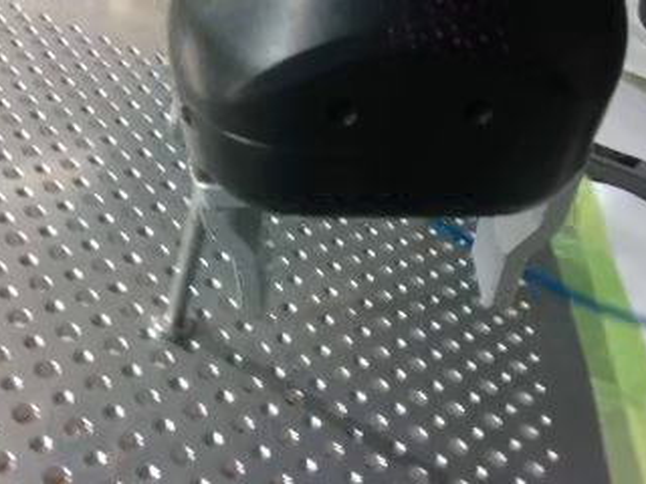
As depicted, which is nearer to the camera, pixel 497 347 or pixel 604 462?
pixel 604 462

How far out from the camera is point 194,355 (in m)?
0.273

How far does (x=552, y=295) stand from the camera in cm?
38.7

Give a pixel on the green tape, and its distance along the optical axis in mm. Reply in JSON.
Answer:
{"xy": [628, 402], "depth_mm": 342}

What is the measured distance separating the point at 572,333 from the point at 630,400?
0.048m

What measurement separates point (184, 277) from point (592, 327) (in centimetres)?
25.9

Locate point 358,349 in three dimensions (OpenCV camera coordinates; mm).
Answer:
(18, 54, 305)

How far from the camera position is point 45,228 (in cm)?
29.7

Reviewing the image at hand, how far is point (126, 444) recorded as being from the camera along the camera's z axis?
9.30 inches

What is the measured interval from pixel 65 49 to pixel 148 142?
9.7cm

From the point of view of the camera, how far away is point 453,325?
0.339 metres

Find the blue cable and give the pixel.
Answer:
(590, 305)

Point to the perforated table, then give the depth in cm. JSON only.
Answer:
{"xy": [15, 202], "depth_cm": 30.1}

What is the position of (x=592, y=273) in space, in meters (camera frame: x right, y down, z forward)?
(0.185, 0.022, 0.420)

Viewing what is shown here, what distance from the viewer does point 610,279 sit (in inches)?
16.58

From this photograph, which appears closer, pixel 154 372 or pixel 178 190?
pixel 154 372

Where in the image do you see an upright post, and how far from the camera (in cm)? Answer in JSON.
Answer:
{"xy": [182, 273], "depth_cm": 25.3}

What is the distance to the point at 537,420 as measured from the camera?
311 millimetres

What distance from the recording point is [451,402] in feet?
0.989

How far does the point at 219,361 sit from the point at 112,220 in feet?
0.318
